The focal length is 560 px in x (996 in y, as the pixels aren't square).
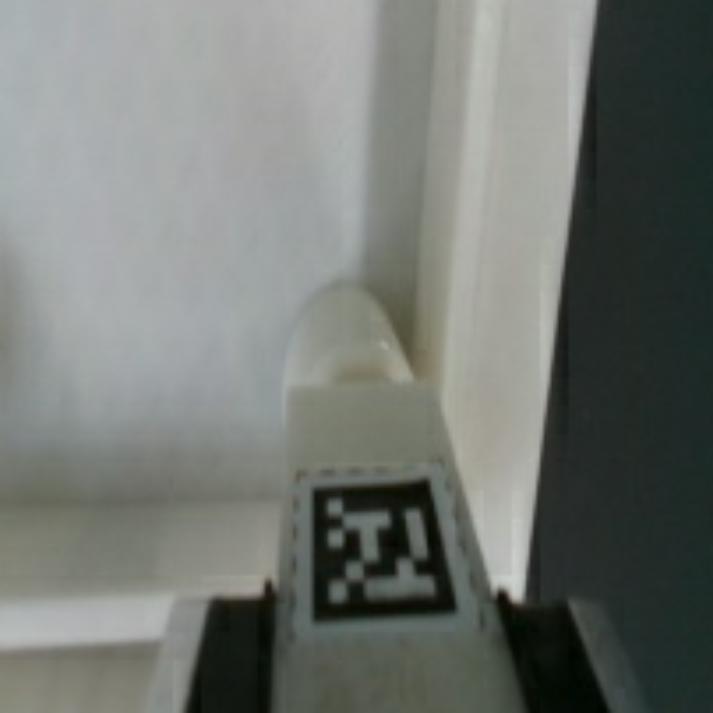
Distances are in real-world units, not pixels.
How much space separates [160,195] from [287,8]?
0.040 meters

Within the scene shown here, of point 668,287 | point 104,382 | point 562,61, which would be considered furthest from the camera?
point 668,287

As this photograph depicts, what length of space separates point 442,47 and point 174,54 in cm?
6.4

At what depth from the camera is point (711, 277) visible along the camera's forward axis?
172mm

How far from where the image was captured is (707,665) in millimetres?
202

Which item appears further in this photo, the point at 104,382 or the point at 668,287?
the point at 668,287

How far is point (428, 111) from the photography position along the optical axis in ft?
0.471

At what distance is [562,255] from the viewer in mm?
130

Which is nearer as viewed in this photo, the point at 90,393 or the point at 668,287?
the point at 90,393

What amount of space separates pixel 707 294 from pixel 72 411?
183 millimetres

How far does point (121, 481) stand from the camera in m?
0.146

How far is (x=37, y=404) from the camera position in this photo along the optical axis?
5.47 inches

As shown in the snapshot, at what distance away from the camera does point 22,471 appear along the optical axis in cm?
14.1

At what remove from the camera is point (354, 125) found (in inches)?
5.54

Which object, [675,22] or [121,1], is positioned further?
[675,22]

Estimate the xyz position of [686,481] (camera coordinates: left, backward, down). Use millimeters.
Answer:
(-108, -185, 23)

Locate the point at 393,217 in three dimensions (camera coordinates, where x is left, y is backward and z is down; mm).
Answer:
(-10, -147, -21)

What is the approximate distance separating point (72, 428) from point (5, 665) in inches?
1.58

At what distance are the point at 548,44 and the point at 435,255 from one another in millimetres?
36

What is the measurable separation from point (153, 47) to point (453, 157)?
0.232 ft

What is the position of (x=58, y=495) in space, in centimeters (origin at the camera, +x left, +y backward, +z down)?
(7.7, -14.4, 2.0)

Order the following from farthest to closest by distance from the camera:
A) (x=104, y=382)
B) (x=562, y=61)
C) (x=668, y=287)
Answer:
(x=668, y=287), (x=104, y=382), (x=562, y=61)

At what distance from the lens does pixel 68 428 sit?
142mm
